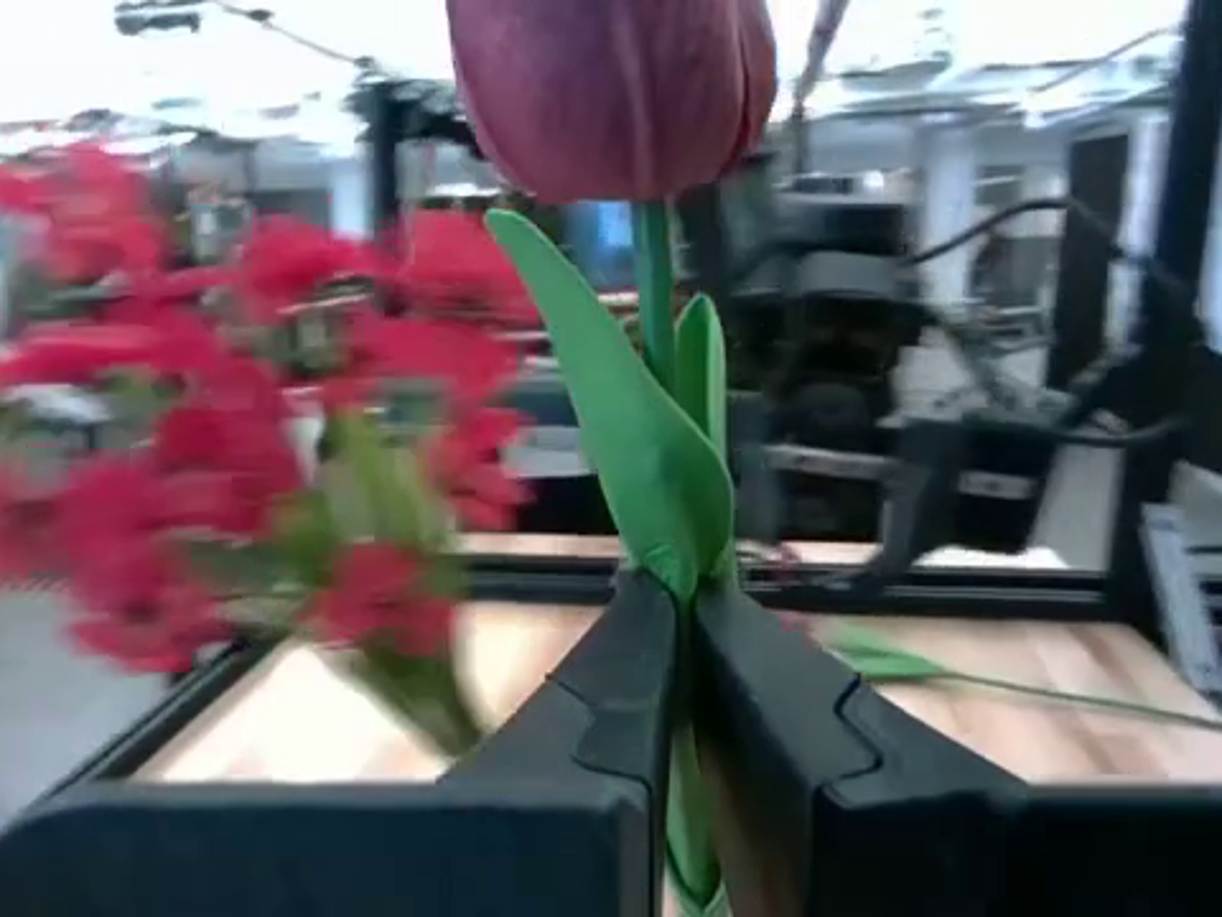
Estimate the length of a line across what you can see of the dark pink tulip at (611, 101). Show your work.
Physical span ~ 3.7 cm
Opposite edges: (462, 101), (772, 101)
Span in pixels = 772 - 462 = 310 px
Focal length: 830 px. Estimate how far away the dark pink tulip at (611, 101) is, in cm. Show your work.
Depth = focal length * physical span / span in pixels = 830 * 3.7 / 310 = 9.9 cm
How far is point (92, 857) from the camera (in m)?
0.036
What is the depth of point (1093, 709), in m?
0.569
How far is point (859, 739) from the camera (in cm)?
6.4
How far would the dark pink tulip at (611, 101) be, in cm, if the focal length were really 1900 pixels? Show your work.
Depth = focal length * physical span / span in pixels = 1900 * 3.7 / 310 = 22.7 cm
